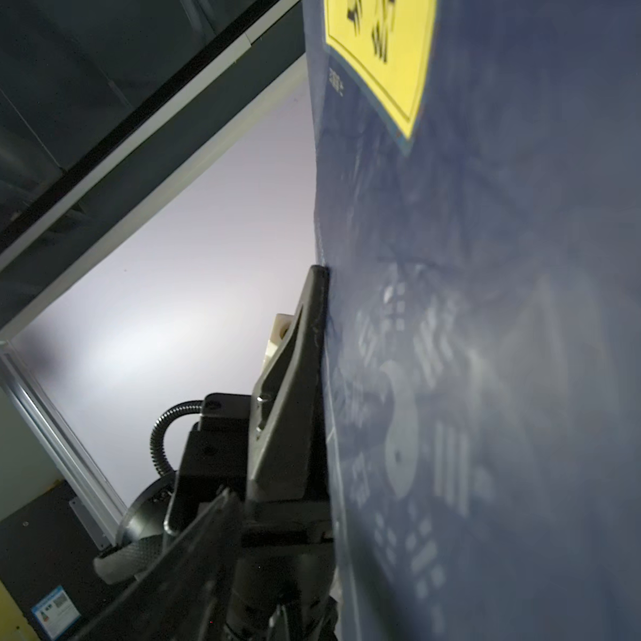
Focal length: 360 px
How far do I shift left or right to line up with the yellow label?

Taken left-right from the claw, the yellow label is located 0.4 centimeters right.

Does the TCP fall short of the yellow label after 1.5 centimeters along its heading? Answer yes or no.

yes

